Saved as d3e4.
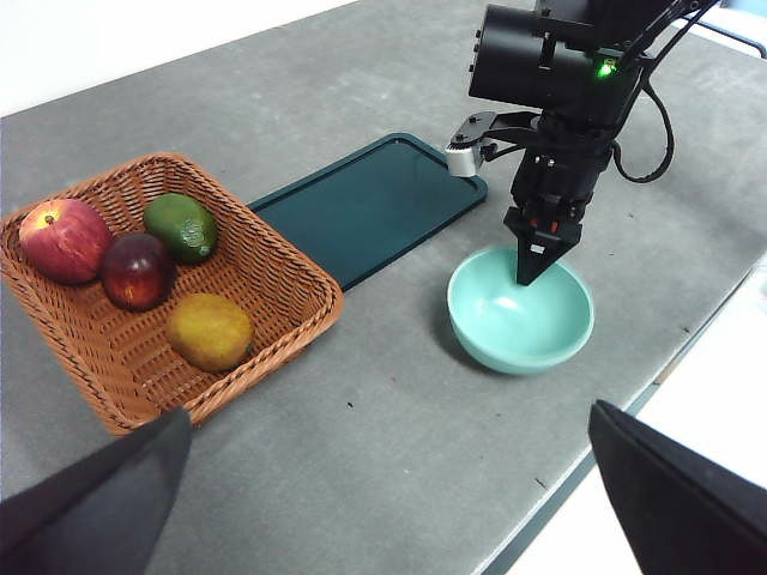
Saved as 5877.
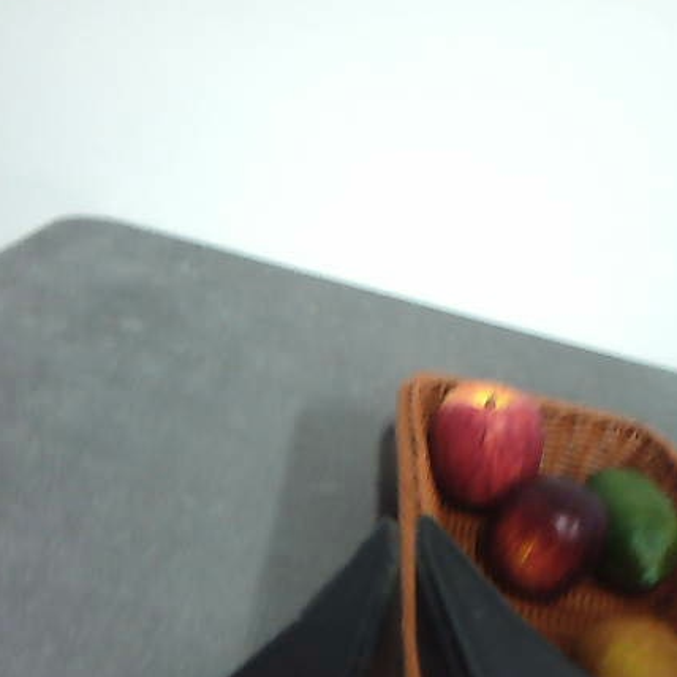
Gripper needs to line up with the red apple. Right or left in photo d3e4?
left
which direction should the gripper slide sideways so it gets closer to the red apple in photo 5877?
right
